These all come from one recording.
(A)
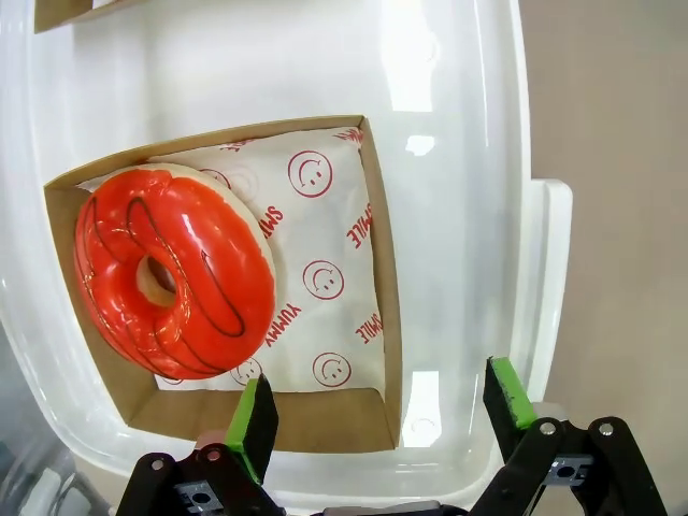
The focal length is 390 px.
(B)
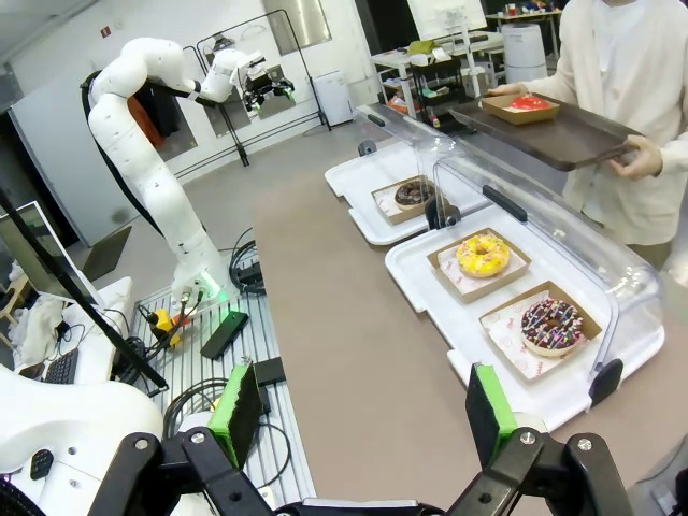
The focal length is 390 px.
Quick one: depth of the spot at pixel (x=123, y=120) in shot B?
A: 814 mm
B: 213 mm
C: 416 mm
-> A
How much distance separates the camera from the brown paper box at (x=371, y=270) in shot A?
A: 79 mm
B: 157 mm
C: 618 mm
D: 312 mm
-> B
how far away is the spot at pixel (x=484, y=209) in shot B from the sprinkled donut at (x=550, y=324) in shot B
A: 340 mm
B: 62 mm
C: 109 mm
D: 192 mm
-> A
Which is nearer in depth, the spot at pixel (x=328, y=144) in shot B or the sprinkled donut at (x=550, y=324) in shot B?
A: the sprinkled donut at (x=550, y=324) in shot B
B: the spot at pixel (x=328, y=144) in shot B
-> A
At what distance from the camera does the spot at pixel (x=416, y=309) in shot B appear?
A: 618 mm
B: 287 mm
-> A
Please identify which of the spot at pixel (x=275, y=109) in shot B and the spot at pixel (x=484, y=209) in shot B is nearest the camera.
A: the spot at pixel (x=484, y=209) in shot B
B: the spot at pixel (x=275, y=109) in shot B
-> A
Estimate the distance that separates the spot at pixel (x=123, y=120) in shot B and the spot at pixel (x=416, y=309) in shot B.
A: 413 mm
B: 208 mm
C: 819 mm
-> C
